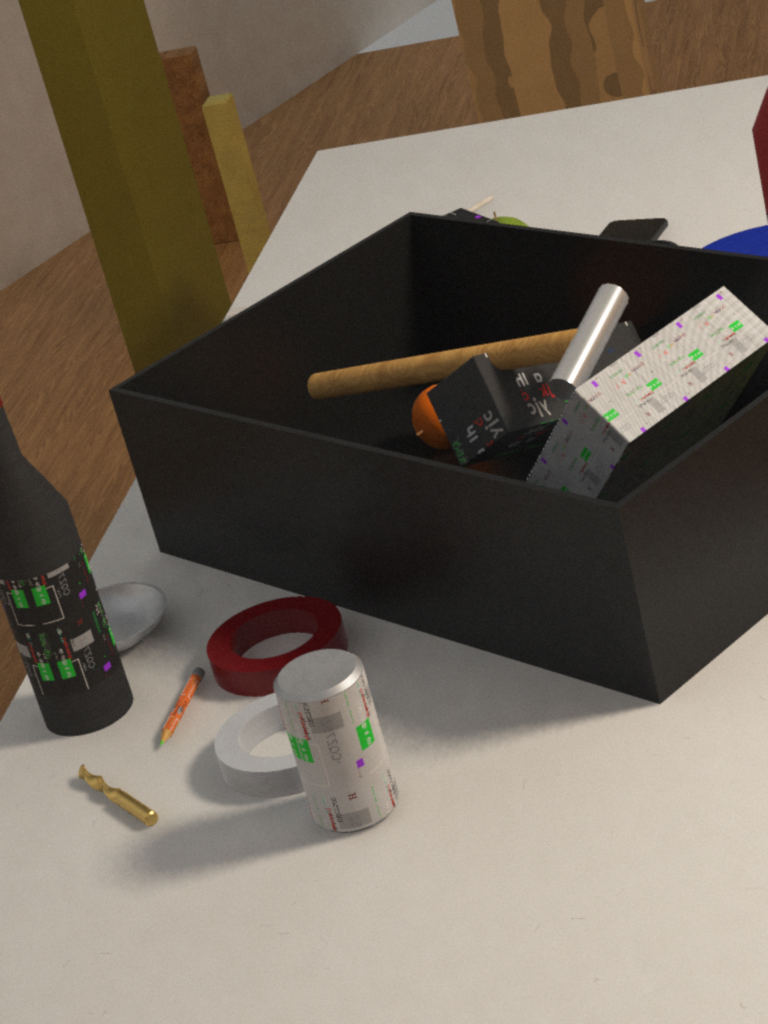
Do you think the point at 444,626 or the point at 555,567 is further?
the point at 444,626

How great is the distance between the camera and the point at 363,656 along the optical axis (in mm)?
1908

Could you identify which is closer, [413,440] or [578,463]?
[578,463]

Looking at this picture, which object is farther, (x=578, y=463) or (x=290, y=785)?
(x=578, y=463)

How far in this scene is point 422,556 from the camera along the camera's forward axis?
6.127ft

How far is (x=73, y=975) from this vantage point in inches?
63.71

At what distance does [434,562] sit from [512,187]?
104.0 centimetres

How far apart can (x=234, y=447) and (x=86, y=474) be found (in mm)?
2627

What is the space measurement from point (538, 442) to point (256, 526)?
0.861 ft

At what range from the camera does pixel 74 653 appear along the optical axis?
6.135 ft

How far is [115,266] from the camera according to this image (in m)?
3.390

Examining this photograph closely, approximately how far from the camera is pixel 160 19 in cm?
602.1

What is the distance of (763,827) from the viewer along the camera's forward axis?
5.190ft

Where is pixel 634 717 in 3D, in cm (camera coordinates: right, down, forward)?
(18.7, 15.4, 173.6)

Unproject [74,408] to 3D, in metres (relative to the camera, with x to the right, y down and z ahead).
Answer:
(-0.650, -0.217, 4.881)

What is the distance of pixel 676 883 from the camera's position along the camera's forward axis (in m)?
1.551

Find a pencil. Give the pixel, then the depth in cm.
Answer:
[182,704], 189.2 cm

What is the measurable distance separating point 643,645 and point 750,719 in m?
0.095
